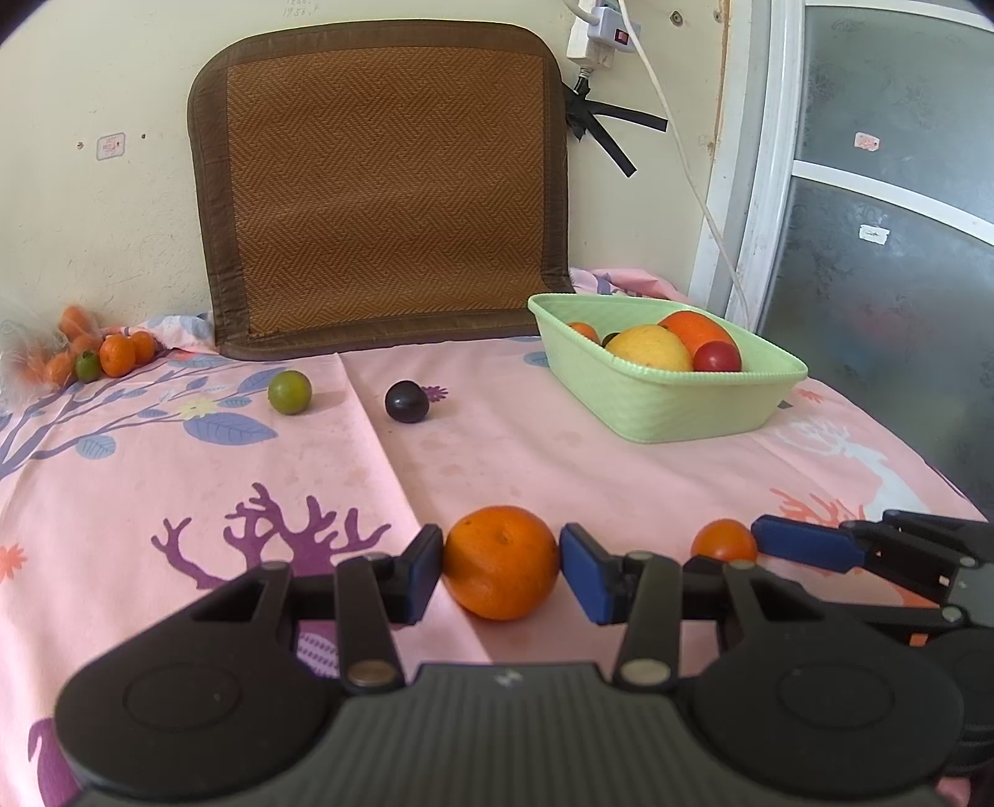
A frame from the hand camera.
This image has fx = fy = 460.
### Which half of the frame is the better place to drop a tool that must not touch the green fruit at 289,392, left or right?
right

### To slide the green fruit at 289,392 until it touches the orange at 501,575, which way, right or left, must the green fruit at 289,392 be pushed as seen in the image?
right

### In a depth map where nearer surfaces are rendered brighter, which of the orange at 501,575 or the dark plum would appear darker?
the dark plum

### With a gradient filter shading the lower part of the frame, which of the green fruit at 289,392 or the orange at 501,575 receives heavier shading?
the orange

